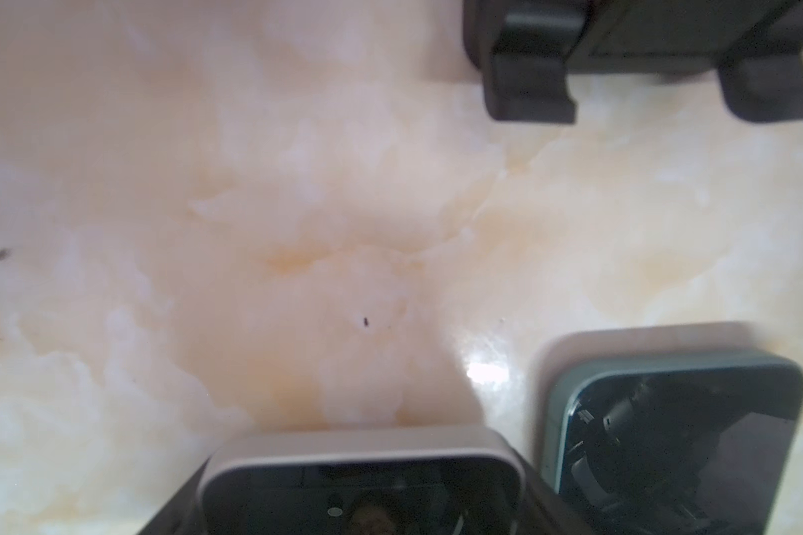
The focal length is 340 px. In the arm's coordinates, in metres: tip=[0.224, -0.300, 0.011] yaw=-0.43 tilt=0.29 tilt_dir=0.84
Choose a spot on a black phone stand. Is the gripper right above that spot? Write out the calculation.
Black phone stand: at (647, 43)
Spot straight below the gripper: (357, 452)
Error right in the image ≈ 0.054 m
Error up in the image ≈ 0.096 m
Image right, in the arm's axes = (cos(yaw), sin(yaw)) = (cos(-0.43), sin(-0.43)) = (0.909, -0.417)
Image up, in the arm's axes = (-sin(yaw), cos(yaw)) = (0.417, 0.909)
Move = error right · image right + error up · image up = 0.054 · (0.909, -0.417) + 0.096 · (0.417, 0.909) = (0.089, 0.065) m
New position = tip + move = (0.224, -0.300) + (0.089, 0.065) = (0.313, -0.235) m
Distance to move = √(0.089² + 0.065²) = 0.110 m
Lined up (within 0.02 m)? 0.110 ≥ 0.02, so no
